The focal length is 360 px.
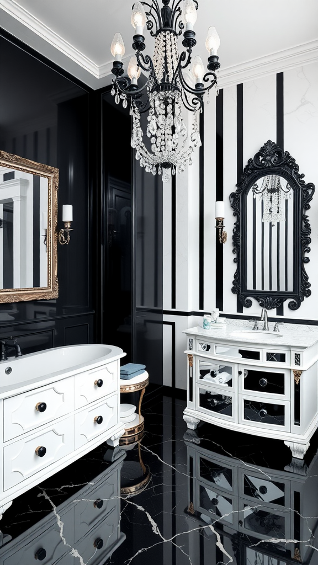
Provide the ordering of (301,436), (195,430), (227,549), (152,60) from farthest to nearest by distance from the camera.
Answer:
(195,430)
(301,436)
(152,60)
(227,549)

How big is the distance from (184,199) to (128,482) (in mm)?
2633

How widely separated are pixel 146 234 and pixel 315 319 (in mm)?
1771

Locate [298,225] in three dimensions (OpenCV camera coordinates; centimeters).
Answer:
(120, -49, 308)

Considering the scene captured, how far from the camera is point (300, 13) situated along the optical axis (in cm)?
265

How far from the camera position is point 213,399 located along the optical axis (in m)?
2.89

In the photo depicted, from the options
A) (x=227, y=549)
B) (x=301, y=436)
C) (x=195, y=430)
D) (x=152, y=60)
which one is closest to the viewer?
(x=227, y=549)

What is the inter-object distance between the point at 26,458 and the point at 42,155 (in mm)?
2319

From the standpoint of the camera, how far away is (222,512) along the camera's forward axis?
6.43 feet

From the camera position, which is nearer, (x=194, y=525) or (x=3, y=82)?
(x=194, y=525)

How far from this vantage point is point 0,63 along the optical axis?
2645mm

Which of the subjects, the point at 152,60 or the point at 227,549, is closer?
the point at 227,549

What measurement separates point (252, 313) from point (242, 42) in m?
2.34

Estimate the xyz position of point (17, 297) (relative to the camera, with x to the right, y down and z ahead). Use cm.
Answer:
(-109, 11, 276)

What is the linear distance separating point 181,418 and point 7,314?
176 centimetres

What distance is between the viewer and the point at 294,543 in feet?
5.71

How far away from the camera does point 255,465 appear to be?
2.46m

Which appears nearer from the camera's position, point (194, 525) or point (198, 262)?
point (194, 525)

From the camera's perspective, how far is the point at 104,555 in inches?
65.1

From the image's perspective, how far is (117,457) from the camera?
2.54 m

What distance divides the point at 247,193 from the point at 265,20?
4.36 ft

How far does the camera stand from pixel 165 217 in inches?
154

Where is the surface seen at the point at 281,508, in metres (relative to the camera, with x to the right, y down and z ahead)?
(0.68, 1.26, 1.99)
